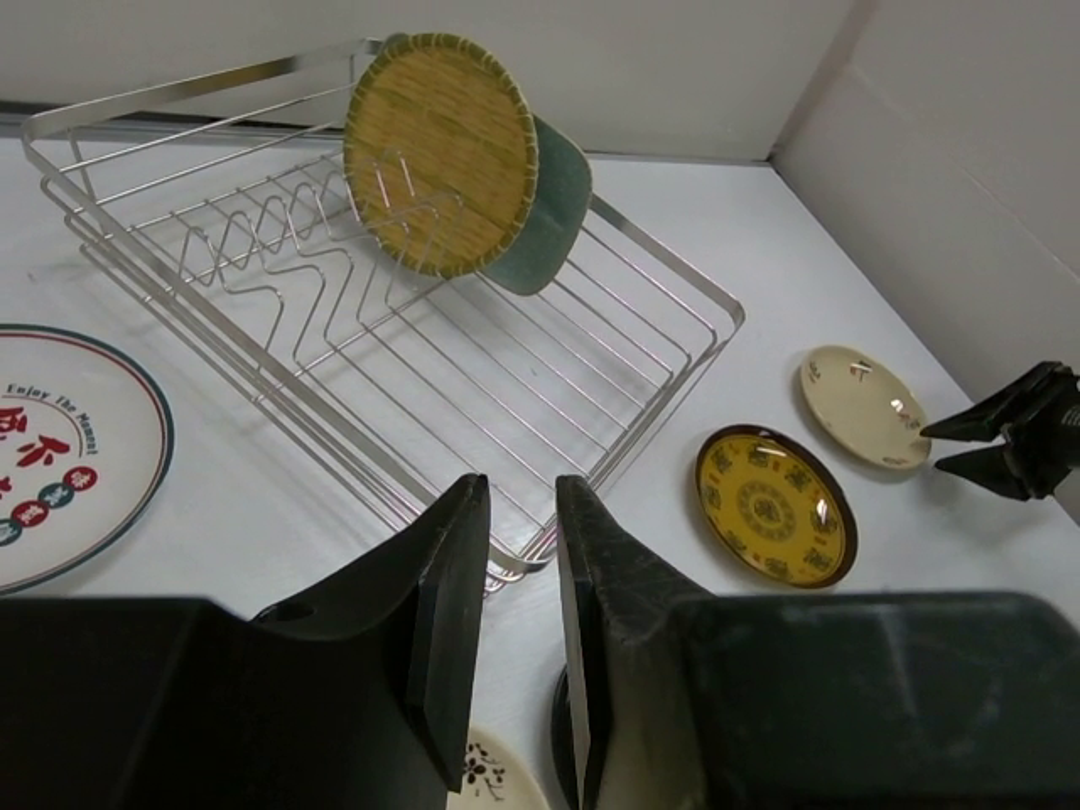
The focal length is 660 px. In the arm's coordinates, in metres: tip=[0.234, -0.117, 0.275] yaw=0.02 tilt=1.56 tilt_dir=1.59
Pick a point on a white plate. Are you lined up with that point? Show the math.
White plate: at (85, 417)
Spot straight below the gripper: (371, 744)
Offset right in the picture ~ -0.200 m
Offset up in the picture ~ 0.166 m
Picture right, in the arm's axes = (cos(yaw), sin(yaw)) = (cos(0.02), sin(0.02)) = (1.000, 0.020)
Picture up, in the arm's axes = (-sin(yaw), cos(yaw)) = (-0.020, 1.000)
Move = offset right * picture right + offset up * picture up = -0.200 * (1.000, 0.020) + 0.166 * (-0.020, 1.000) = (-0.203, 0.162) m
Goal = tip + move = (0.234, -0.117) + (-0.203, 0.162) = (0.031, 0.045) m
Distance to move = sqrt((-0.203)**2 + 0.162**2) = 0.260 m
Lined up (within 0.02 m)? 0.260 >= 0.02, so no
